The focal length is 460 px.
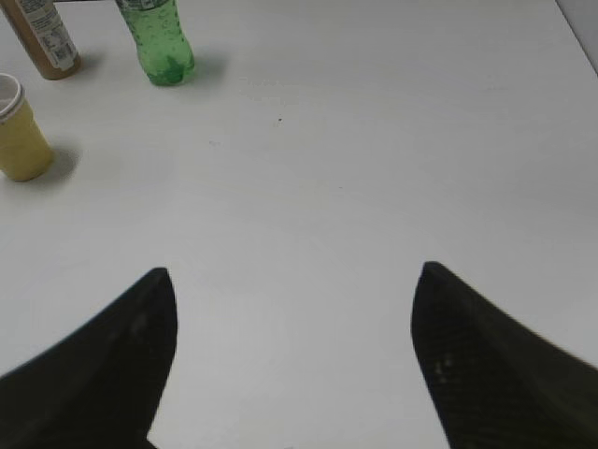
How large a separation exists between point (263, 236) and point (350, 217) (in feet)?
0.255

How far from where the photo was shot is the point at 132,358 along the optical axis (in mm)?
90

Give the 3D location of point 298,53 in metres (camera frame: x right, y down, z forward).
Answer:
(-0.003, -0.183, 0.547)

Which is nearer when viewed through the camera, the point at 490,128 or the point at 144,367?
the point at 144,367

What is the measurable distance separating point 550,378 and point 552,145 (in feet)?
1.380

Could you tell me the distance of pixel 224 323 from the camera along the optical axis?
0.352 metres

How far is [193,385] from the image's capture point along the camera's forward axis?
326 mm

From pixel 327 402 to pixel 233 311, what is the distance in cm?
9.8

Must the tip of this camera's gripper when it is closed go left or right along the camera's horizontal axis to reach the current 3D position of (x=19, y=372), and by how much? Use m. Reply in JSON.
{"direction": "left", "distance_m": 0.043}

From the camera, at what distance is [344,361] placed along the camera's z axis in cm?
32.9

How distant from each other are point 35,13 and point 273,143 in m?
0.294

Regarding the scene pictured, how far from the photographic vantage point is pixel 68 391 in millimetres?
67

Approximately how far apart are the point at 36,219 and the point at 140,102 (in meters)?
0.169

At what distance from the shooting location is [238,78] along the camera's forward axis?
1.735ft

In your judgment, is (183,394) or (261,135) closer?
(183,394)

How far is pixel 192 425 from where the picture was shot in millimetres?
311

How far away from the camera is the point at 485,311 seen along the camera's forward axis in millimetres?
94

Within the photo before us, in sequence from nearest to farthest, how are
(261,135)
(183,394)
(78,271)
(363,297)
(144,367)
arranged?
(144,367) → (183,394) → (363,297) → (78,271) → (261,135)

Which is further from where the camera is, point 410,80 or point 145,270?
point 410,80

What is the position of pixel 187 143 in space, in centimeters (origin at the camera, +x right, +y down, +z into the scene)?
(-11.6, -6.5, 47.1)

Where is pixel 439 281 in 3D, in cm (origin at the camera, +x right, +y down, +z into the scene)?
(3.3, 1.7, 10.8)

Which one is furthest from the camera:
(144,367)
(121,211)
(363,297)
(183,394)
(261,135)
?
(261,135)

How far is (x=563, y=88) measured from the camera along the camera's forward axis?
0.477 meters

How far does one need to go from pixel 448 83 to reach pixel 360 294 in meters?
0.268

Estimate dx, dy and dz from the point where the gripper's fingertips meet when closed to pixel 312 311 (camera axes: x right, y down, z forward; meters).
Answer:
(0.010, 0.055, 0.231)

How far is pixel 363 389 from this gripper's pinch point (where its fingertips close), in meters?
0.224

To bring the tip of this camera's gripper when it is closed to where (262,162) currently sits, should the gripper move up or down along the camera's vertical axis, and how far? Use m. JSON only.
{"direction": "up", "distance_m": 0.070}
